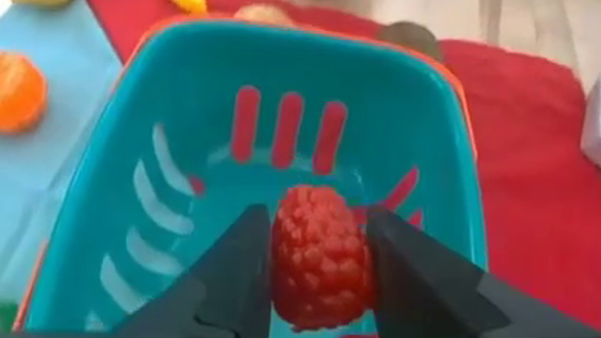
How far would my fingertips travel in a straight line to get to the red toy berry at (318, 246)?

About 0.8 cm.

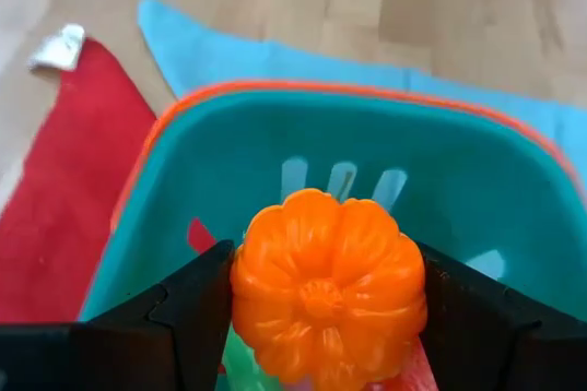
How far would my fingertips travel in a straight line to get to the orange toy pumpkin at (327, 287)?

About 2.5 cm.

